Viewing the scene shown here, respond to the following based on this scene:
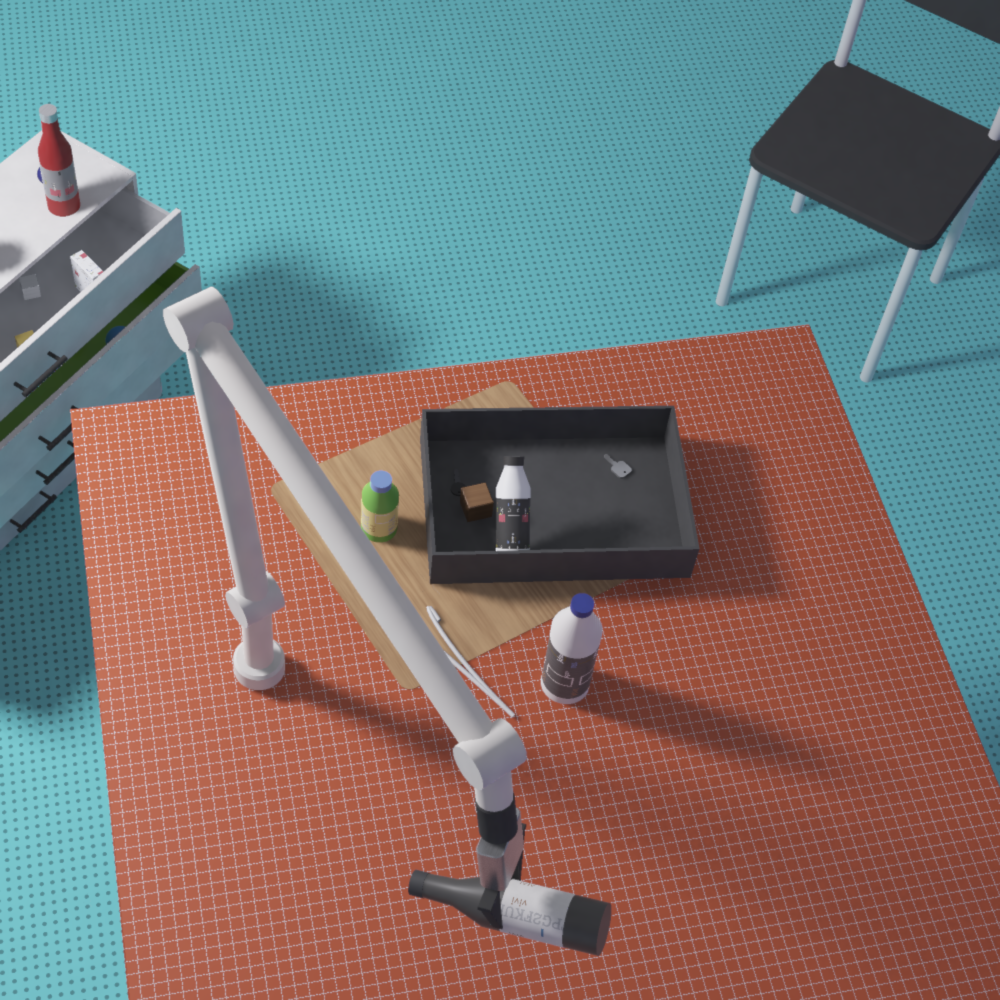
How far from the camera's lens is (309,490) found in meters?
1.874

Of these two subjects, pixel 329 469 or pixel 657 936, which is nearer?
pixel 657 936

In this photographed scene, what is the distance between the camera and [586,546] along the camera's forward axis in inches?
101.40

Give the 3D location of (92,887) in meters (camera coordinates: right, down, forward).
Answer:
(-0.733, 0.697, 3.168)

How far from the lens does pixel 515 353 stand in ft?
13.048

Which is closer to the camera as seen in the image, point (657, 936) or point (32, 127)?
point (657, 936)

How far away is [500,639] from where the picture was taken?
2.476 m

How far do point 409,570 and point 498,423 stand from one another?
0.275m

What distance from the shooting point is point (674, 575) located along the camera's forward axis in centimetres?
255.3

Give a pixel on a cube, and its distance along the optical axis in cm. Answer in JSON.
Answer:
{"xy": [476, 502], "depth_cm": 255.9}

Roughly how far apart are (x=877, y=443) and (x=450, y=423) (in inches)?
61.71

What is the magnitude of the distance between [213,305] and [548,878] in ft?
2.856

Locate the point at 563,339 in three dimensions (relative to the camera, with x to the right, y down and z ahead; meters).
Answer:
(0.145, -0.365, 4.013)

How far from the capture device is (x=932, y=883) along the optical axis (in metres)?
2.313

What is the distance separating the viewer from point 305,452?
1.890 meters

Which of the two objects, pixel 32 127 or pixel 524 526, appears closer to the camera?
pixel 524 526

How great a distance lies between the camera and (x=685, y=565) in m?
2.533

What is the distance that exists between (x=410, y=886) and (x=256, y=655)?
1.494 ft
